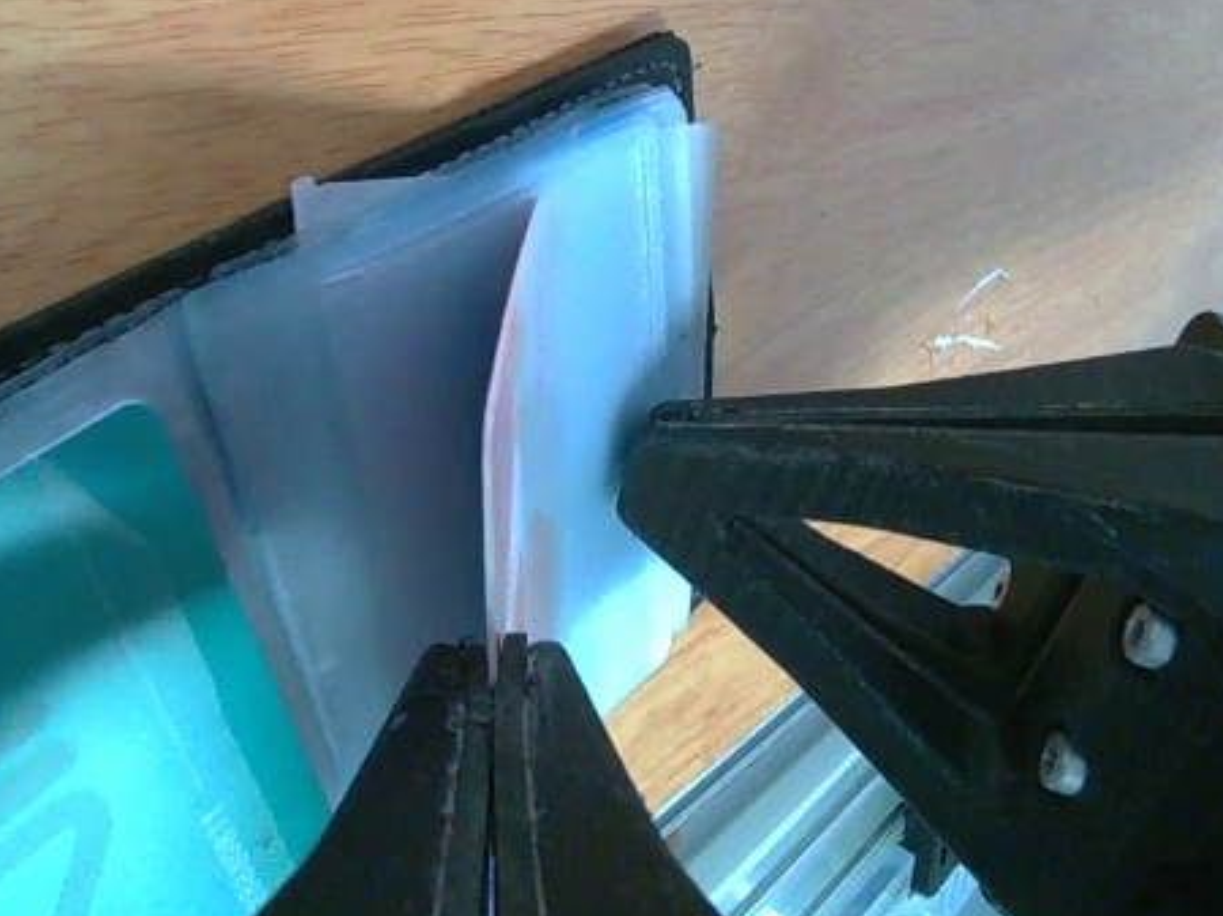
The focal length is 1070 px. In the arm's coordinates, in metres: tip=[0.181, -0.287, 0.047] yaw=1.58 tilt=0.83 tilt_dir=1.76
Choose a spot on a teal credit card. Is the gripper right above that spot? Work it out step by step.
Teal credit card: at (1, 756)
Spot straight below the gripper: (288, 576)
Offset right in the picture: about -0.032 m
Offset up in the picture: about -0.005 m
Picture right, in the arm's axes = (cos(yaw), sin(yaw)) = (cos(1.58), sin(1.58)) = (-0.009, 1.000)
Picture up, in the arm's axes = (-sin(yaw), cos(yaw)) = (-1.000, -0.009)
Move = offset right * picture right + offset up * picture up = -0.032 * (-0.009, 1.000) + (-0.005) * (-1.000, -0.009) = (0.005, -0.032) m
New position = tip + move = (0.181, -0.287) + (0.005, -0.032) = (0.186, -0.319) m
Distance to move = sqrt(0.005^2 + (-0.032)^2) = 0.032 m
Lined up (within 0.02 m)? 0.032 >= 0.02, so no
